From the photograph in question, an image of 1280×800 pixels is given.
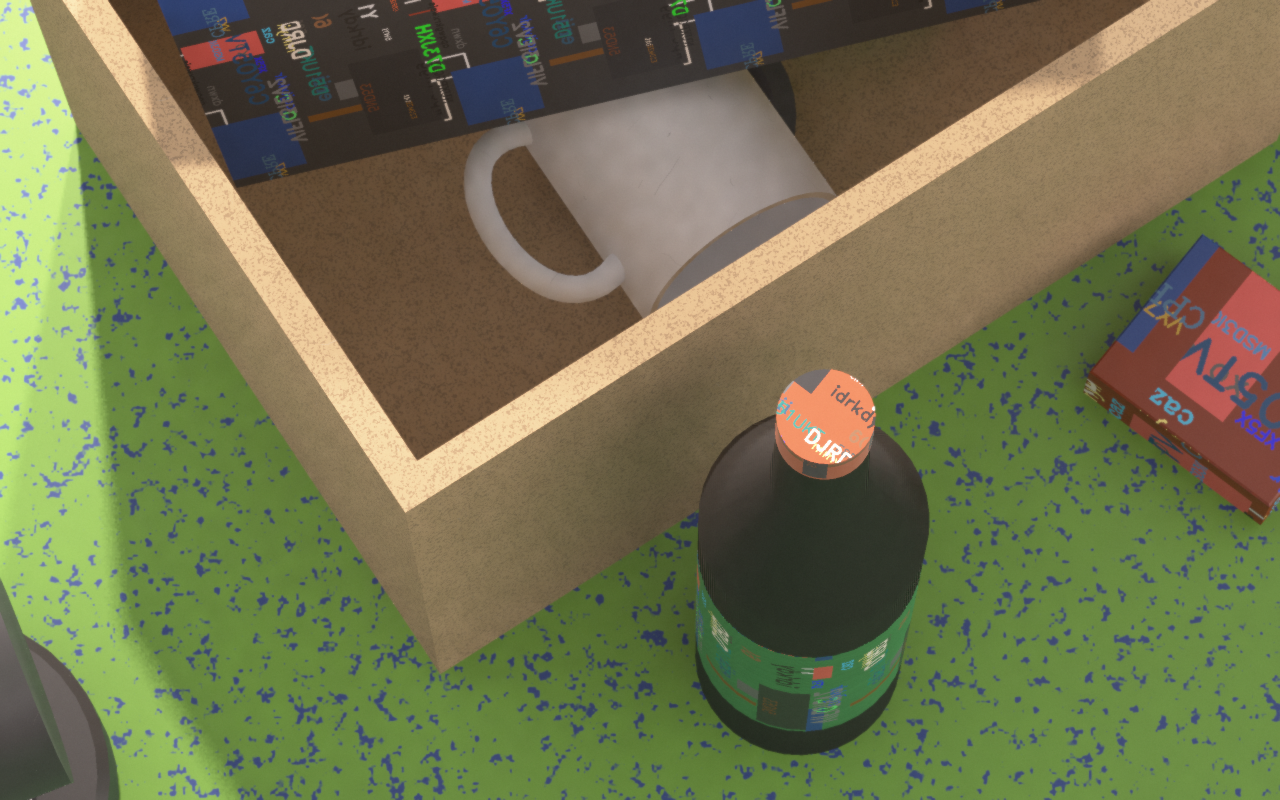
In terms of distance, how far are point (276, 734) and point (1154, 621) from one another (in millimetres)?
327

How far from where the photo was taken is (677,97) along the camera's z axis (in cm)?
154.0

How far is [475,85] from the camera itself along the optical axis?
150.9 cm

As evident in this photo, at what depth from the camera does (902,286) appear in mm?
1510

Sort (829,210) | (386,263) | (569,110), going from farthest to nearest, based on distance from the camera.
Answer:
(386,263), (569,110), (829,210)

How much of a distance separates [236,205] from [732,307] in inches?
6.53

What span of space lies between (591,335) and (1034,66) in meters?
0.20

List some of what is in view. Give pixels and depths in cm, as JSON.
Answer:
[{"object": "box", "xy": [1204, 376], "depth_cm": 159.9}]

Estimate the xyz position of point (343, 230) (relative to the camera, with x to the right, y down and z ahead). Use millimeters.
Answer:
(-113, -64, 1643)

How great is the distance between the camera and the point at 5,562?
1.61m

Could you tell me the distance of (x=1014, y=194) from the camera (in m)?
1.49

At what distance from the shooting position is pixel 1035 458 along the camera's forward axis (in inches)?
63.68

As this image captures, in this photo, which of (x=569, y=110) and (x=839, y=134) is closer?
(x=569, y=110)

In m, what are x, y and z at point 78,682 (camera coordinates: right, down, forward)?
(-0.203, 0.102, 1.563)

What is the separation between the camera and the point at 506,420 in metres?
1.39

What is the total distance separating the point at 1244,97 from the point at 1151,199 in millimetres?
66

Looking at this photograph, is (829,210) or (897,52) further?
(897,52)

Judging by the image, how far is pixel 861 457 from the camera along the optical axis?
51.75 inches
